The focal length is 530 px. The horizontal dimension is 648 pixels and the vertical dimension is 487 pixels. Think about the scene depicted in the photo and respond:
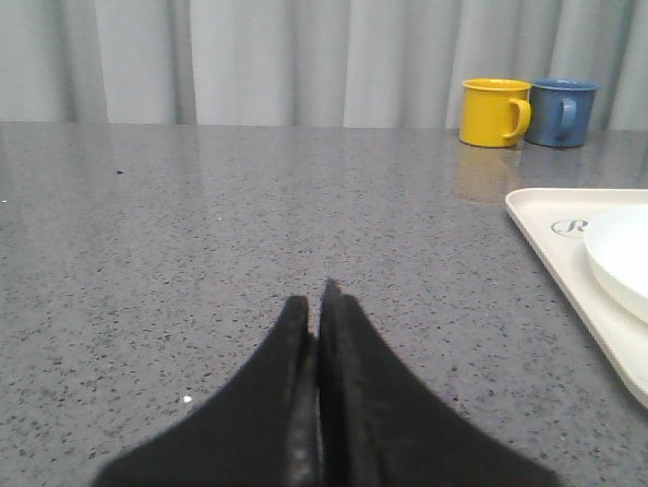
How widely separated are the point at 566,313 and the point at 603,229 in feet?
0.307

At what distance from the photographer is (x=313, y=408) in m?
0.089

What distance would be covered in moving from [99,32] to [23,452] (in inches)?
23.24

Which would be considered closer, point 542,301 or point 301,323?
point 301,323

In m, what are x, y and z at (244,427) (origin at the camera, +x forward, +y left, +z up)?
(0.069, 0.010, -0.023)

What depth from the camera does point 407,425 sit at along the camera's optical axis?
0.070 meters

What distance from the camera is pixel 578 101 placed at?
0.587 metres

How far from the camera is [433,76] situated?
687mm

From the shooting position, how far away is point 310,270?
34.0cm

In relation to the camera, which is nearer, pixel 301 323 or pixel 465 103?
pixel 301 323

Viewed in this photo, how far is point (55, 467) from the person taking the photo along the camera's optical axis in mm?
202

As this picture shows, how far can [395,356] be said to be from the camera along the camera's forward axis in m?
0.092

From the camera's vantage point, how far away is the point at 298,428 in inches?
2.87

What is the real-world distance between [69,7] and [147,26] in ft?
0.350

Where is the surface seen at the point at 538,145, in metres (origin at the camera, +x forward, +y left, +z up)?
(0.621, -0.250, 0.114)

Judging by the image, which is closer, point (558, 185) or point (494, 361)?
point (494, 361)

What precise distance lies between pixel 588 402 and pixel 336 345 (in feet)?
0.600

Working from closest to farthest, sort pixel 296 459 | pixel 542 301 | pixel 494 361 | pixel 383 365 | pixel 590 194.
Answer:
pixel 296 459 → pixel 383 365 → pixel 494 361 → pixel 542 301 → pixel 590 194

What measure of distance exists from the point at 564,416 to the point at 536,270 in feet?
0.431

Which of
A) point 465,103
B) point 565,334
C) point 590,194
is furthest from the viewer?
point 465,103

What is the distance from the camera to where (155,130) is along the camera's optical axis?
69.6 cm

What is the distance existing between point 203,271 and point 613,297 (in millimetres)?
237

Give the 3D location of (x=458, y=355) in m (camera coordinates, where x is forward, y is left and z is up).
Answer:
(0.262, -0.065, -0.054)
